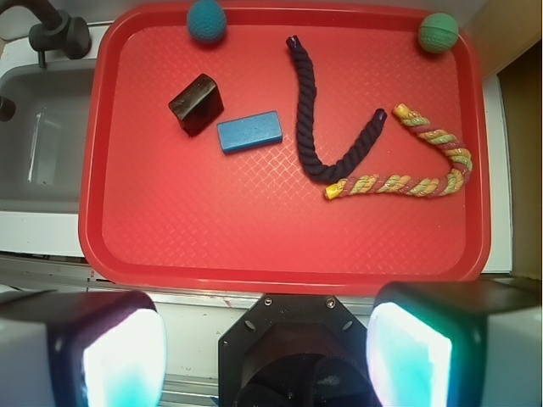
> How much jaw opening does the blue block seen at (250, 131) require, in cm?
Approx. 3.2 cm
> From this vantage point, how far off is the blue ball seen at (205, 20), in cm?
Approx. 28.0 cm
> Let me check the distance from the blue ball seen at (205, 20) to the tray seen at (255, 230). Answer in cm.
Approx. 22.3 cm
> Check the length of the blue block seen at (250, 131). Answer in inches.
Approx. 2.5 in
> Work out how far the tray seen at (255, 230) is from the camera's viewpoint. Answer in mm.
Approx. 287 mm
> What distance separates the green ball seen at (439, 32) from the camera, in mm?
Approx. 268 mm
